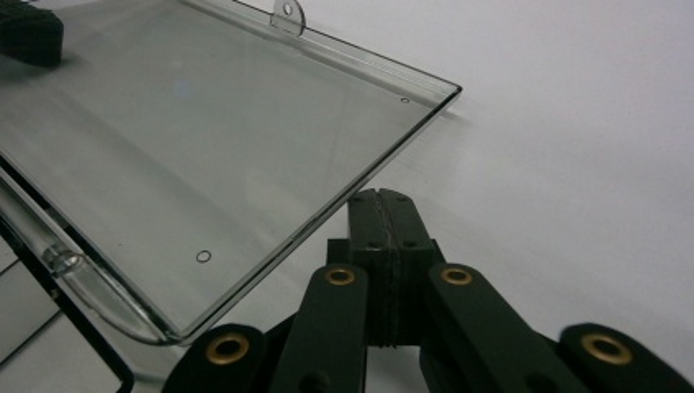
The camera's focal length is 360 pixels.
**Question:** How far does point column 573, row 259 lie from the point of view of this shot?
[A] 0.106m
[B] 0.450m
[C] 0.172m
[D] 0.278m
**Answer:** A

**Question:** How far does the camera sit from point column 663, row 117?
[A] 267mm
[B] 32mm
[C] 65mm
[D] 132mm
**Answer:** D

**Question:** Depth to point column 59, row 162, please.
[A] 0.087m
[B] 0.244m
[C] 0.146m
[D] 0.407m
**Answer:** C

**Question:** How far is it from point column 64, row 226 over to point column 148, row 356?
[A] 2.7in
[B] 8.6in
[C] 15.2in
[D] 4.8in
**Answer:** A

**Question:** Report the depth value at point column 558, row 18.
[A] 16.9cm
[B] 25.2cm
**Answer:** A

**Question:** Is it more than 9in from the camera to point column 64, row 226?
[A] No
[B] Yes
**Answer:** A

